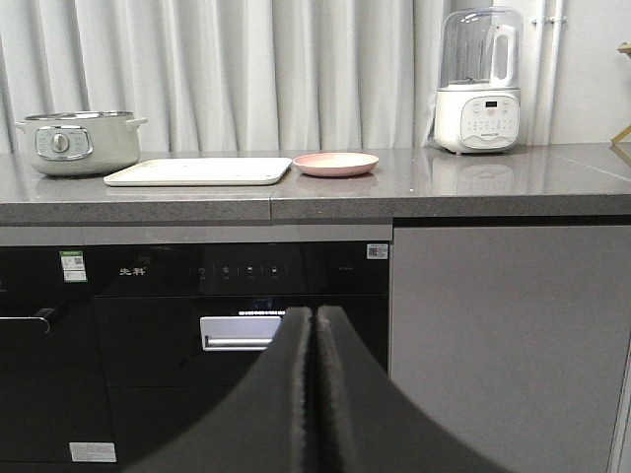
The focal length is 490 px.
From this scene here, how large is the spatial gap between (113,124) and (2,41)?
0.666 m

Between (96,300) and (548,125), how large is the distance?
1296 mm

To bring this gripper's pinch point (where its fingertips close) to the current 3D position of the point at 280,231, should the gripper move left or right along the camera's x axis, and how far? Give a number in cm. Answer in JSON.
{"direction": "left", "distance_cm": 6.6}

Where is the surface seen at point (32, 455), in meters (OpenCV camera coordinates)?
(-0.639, 0.526, 1.107)

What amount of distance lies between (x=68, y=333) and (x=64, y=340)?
0.063ft

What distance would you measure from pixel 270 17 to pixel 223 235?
77.2 centimetres

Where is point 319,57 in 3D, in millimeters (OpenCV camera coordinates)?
(14, -490, 1449)

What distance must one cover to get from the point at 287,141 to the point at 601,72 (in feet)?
3.065

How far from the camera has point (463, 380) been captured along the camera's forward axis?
1006 mm

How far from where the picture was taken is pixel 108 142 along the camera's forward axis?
1129mm

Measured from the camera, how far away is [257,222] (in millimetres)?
921

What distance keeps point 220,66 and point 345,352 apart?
145.9 centimetres

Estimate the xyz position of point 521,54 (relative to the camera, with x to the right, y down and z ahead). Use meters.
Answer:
(0.584, -0.479, 1.396)

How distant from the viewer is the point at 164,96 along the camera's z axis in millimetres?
1509

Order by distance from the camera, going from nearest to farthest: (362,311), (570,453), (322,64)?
(362,311) → (570,453) → (322,64)

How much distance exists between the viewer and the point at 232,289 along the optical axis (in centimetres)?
97.2

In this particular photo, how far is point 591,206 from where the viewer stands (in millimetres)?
879

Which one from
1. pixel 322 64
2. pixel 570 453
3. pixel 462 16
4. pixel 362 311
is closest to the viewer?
pixel 362 311

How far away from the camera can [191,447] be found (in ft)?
0.206

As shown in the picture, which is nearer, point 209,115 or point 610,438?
point 610,438

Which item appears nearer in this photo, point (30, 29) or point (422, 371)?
point (422, 371)

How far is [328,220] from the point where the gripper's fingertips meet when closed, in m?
0.795

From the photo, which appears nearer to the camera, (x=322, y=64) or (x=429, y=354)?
(x=429, y=354)

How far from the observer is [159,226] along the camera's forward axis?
93.4 cm

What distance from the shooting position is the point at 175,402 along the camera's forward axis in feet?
3.456

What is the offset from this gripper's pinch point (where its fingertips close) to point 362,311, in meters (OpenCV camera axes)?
(0.094, 0.148, 0.855)

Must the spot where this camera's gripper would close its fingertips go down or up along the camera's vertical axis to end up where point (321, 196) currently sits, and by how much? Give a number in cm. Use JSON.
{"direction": "up", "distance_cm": 7.9}
